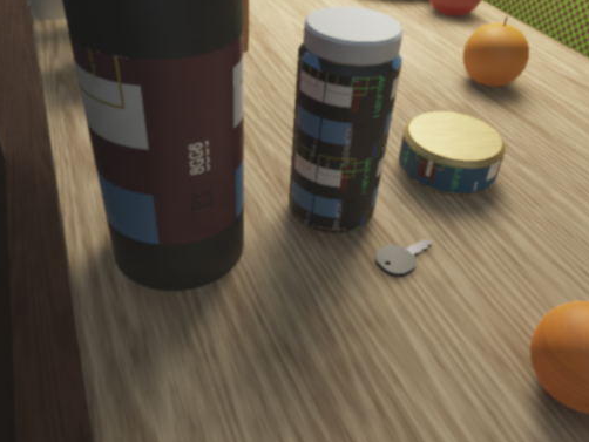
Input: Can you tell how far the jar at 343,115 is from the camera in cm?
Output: Approx. 33.8 centimetres.
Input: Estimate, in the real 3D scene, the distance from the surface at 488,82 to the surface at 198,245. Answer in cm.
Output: Approx. 40.9 centimetres.
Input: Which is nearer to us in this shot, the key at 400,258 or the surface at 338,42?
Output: The surface at 338,42.
